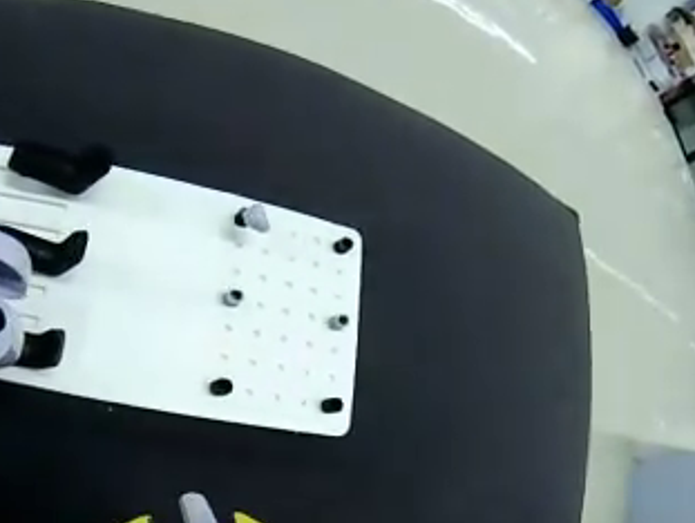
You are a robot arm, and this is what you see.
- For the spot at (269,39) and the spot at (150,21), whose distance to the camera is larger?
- The spot at (269,39).
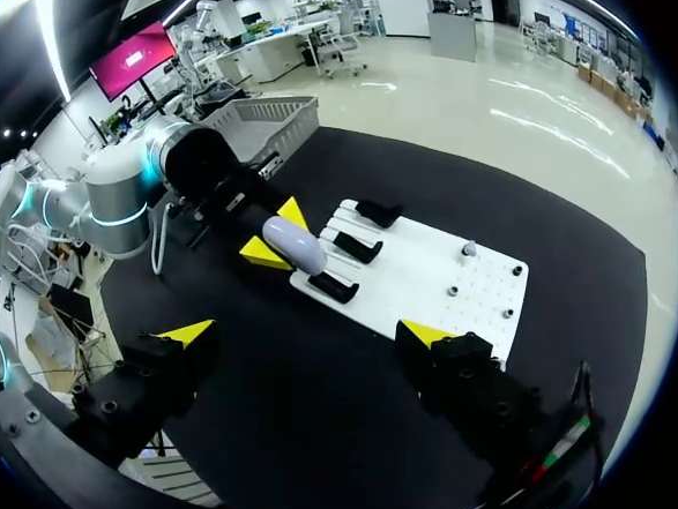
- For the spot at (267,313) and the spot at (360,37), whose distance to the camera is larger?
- The spot at (360,37).
